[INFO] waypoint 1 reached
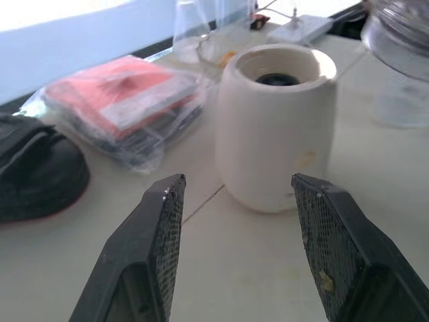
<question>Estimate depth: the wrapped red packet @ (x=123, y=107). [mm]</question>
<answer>383 mm</answer>
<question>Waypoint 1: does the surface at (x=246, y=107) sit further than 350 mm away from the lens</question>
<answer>No</answer>
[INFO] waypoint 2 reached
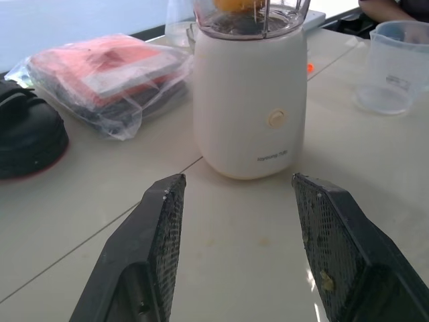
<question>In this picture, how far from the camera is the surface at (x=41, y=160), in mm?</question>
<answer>347 mm</answer>
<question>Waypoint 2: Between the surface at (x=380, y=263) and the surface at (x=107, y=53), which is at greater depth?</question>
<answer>The surface at (x=107, y=53)</answer>
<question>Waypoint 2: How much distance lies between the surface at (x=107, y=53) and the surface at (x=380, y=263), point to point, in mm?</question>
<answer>478 mm</answer>
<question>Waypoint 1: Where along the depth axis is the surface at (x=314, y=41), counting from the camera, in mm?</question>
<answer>668 mm</answer>
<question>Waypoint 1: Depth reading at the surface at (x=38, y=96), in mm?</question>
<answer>450 mm</answer>
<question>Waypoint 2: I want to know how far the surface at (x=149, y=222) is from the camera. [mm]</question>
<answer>67 mm</answer>
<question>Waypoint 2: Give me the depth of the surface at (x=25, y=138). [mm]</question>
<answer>321 mm</answer>
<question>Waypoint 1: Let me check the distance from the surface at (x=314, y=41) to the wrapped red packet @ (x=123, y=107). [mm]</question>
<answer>531 mm</answer>
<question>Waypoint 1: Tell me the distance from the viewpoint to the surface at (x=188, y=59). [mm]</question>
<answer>589 mm</answer>
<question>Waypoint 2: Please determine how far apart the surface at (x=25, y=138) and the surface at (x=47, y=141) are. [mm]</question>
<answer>27 mm</answer>
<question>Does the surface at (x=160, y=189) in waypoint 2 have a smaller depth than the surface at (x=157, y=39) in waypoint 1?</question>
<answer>Yes</answer>
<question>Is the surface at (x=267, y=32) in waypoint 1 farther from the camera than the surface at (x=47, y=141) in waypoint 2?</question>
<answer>Yes</answer>
